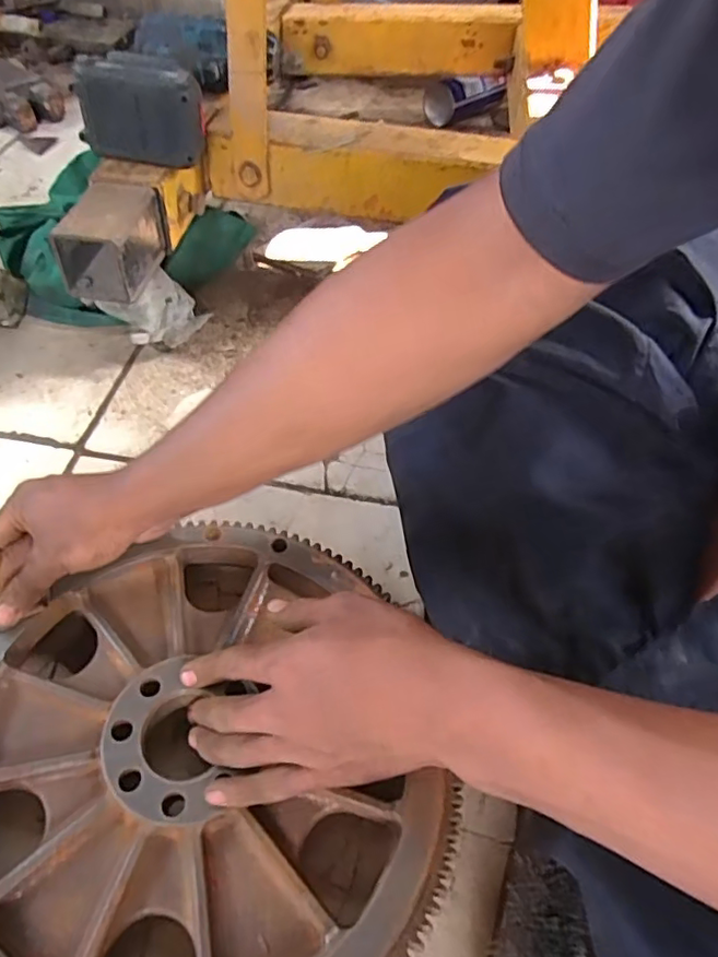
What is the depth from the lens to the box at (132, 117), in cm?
56.4
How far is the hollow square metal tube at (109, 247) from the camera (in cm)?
57.0
